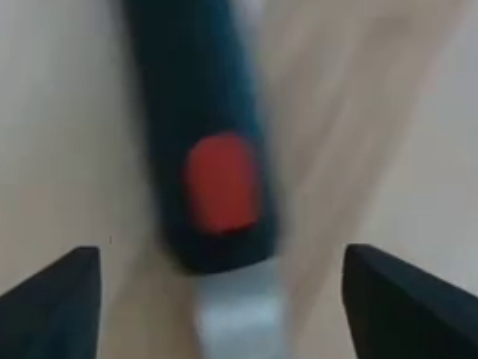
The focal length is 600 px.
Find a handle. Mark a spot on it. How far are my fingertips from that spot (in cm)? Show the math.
Where the fingertips would meet: at (229, 273), depth ≈ 11.0 cm
Handle: at (203, 140), depth ≈ 12.0 cm
Forward = object depth - fingertip depth = 12.0 - 11.0 = 1.0 cm
Right of the fingertips ≈ -0.4 cm
Down from the fingertips ≈ -2.4 cm
Straight-line distance = √(forward² + right² + down²) = √(1.0² + (-0.4)² + (-2.4)²) = 2.6 cm
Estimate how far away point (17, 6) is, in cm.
13.3
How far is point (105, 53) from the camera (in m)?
0.137
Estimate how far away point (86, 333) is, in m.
0.093
